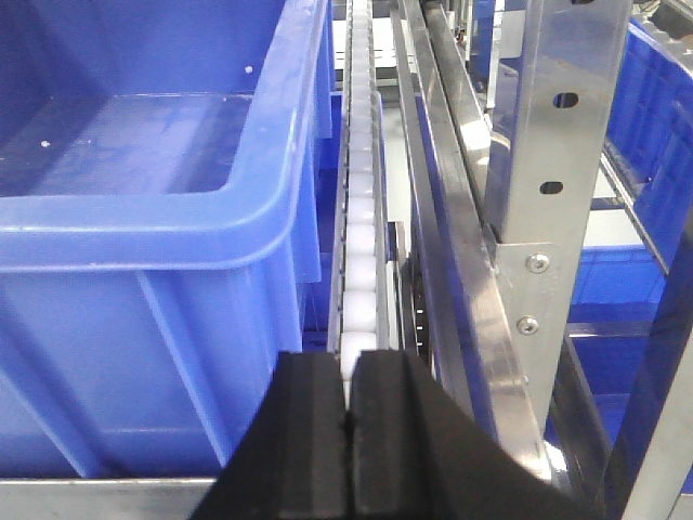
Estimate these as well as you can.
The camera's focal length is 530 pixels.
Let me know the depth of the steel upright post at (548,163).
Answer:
28.8 cm
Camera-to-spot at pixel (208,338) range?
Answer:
19.4 cm
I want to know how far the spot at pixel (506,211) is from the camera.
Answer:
30.7 cm
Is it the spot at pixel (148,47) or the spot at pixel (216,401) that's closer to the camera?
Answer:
the spot at pixel (216,401)
